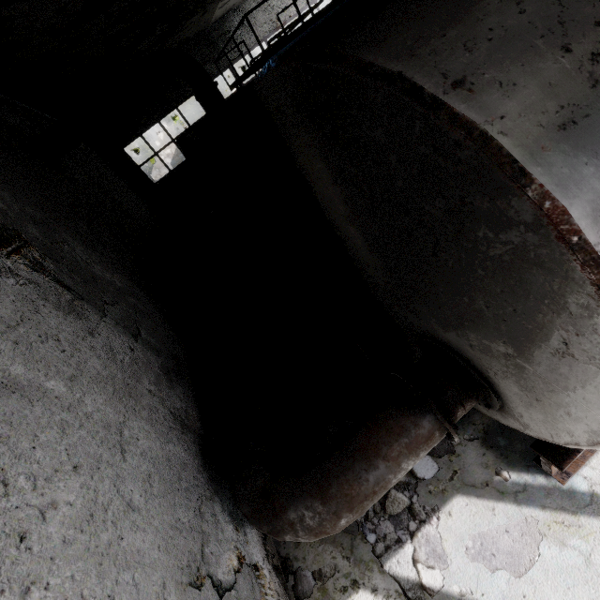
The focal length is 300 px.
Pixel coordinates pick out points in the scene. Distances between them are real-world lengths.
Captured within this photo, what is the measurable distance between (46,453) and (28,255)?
268 cm

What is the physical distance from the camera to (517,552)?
2506mm

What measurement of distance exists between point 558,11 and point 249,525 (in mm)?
4551

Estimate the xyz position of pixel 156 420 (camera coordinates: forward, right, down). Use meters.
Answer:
(3.36, -1.61, 1.35)

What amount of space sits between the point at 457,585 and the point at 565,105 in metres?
3.48

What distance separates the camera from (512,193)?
3.49 feet

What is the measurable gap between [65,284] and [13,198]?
179cm

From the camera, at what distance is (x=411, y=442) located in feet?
8.09

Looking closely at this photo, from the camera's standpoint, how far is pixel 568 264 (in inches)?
42.5

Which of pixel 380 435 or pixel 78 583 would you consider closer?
pixel 78 583

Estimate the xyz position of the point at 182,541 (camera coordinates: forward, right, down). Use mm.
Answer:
(2471, -969, 1988)

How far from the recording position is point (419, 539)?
9.45 ft

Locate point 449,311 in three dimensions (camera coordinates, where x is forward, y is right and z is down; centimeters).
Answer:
(210, 104, 8)

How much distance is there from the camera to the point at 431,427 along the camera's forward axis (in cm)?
248

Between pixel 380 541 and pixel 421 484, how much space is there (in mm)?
697

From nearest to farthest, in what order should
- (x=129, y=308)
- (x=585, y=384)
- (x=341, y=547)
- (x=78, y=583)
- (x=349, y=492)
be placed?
(x=585, y=384)
(x=78, y=583)
(x=349, y=492)
(x=341, y=547)
(x=129, y=308)

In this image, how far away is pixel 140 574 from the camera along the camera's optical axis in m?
2.00

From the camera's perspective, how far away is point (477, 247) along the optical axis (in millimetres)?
1403

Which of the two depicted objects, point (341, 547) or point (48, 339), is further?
point (341, 547)

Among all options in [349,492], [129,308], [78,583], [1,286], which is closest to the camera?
[78,583]

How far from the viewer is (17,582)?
4.83 ft

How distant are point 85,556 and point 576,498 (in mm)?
3703
